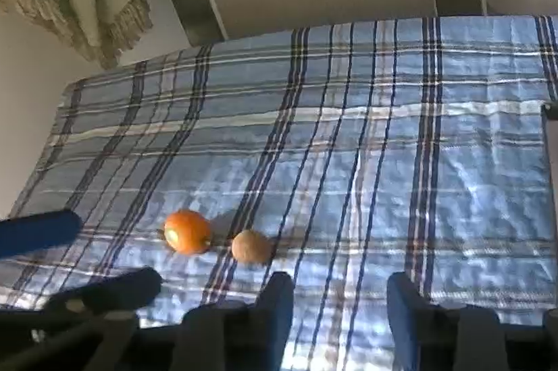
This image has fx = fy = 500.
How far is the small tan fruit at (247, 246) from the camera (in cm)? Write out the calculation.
Physical size ~ 2.8 cm
Edges: (231, 243), (273, 252)
Apparent size = sqrt((273 - 231)**2 + (252 - 243)**2) = 43 px
Distance = focal length * physical size / apparent size = 500 * 2.8 / 43 = 32.6 cm
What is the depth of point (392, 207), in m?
0.331
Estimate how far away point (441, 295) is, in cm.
27.0
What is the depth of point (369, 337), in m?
0.261
